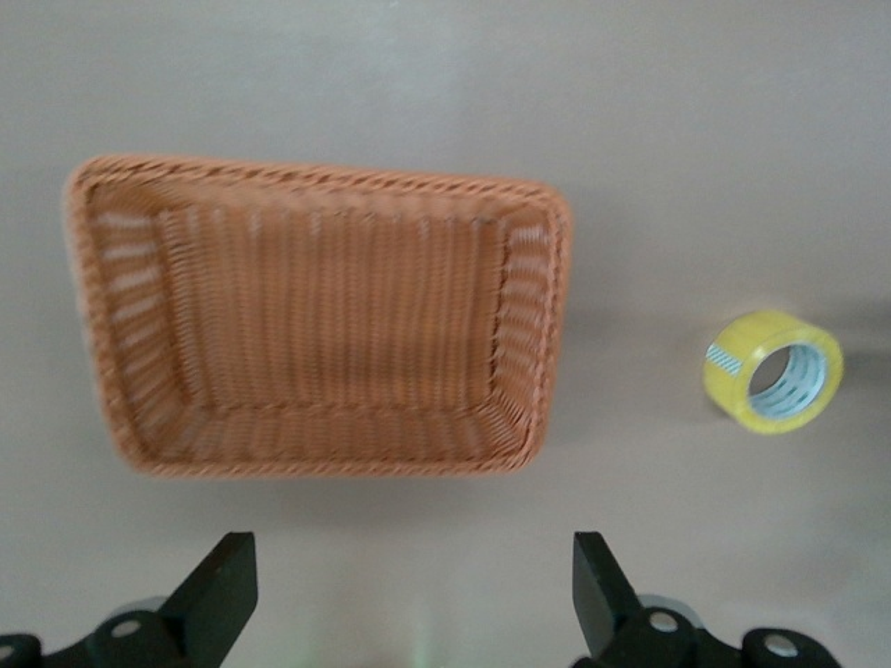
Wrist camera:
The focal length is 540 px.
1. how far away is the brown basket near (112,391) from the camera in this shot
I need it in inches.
Approximately 15.5 inches
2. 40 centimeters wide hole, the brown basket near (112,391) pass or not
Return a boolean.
True
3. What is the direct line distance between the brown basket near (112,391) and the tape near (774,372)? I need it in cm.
Approximately 59.7 centimeters
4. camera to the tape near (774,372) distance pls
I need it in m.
Approximately 0.544 meters
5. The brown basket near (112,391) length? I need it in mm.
Approximately 345 millimeters
